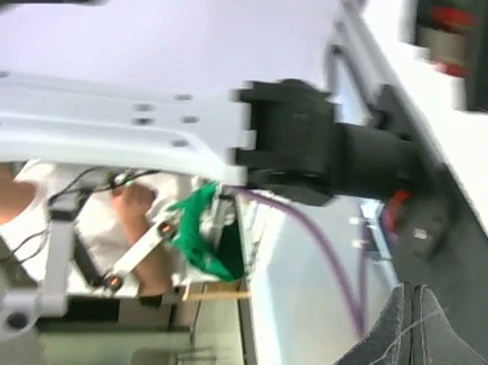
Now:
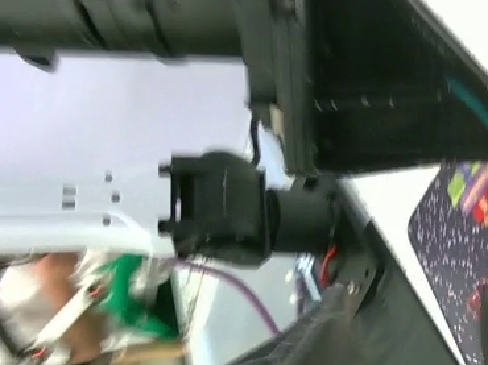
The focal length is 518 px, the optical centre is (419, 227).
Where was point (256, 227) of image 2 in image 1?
[325, 164]
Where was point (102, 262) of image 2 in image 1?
[175, 201]
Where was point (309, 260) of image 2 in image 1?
[378, 205]
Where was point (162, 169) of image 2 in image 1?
[241, 94]
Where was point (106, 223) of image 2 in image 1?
[183, 145]
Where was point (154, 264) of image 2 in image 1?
[222, 206]
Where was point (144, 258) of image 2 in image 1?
[213, 198]
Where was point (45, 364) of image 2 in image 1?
[118, 293]
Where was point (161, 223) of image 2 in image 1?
[236, 151]
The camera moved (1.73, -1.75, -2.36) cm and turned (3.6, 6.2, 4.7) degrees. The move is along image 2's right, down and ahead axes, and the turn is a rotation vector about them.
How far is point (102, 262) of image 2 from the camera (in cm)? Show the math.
In image 1: (175, 201)
Lens distortion: small
With the camera's turn undone = (175, 201) rotated by (-3.6, -6.2, -4.7) degrees = (103, 257)
Disparity in y = 257 - 262 = -5 px, too small to triangulate
Estimated depth ≈ 133.9 cm
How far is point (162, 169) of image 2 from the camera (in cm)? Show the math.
In image 1: (241, 94)
Lens distortion: small
With the camera's turn undone = (241, 94) rotated by (-3.6, -6.2, -4.7) degrees = (169, 141)
Disparity in y = 141 - 169 = -28 px
Pixels from centre = 141 - 227 = -86 px
Depth = (focal length · move down - pixels from centre · move ahead) / disparity = (518 · (-1.75) - (-86) · (-2.36)) / (-28) = (-906.5 - 202.96) / (-28) = -1109.46 / (-28) = 39.6 cm
